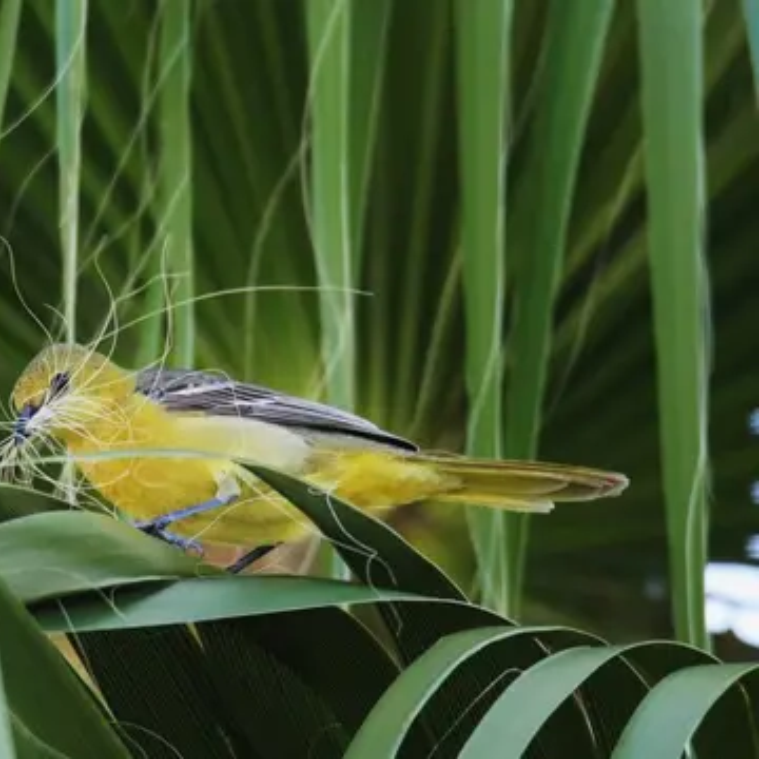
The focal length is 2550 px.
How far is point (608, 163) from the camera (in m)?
0.849
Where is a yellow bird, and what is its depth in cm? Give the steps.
Location: (251, 437)
Endpoints: (15, 420), (618, 492)
Span in the image = √((618 − 15)² + (492 − 420)²) = 607 px
Actual span ≈ 18.0 cm
Distance from the camera = focal length × actual span / span in the image = 2550 × 18.0 / 607 = 75.6 cm
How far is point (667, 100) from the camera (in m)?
0.536
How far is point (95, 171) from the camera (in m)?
0.864
